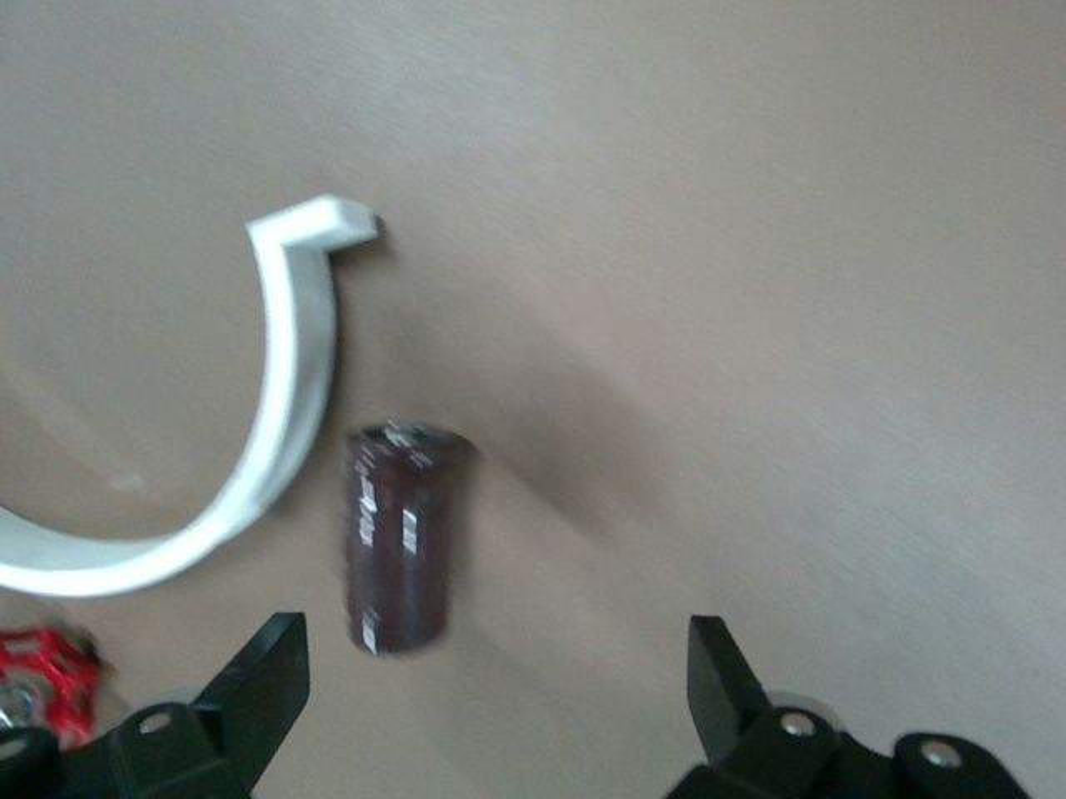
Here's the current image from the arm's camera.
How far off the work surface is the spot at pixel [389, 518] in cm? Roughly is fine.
~3 cm

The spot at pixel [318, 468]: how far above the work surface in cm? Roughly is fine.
~0 cm

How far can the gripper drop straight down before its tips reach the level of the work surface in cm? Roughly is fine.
~4 cm

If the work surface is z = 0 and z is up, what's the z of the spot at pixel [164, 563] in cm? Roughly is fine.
~2 cm

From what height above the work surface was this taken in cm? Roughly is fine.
~19 cm

